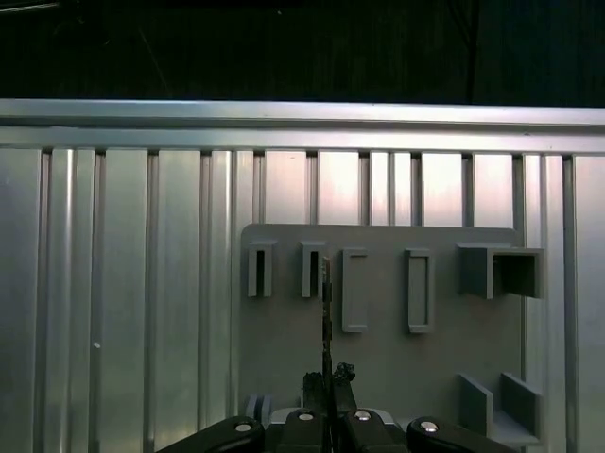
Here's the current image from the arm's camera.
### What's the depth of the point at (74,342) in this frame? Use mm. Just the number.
271

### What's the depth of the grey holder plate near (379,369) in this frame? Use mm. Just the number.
272

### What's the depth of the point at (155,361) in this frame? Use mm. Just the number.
273

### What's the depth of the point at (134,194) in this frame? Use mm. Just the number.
276

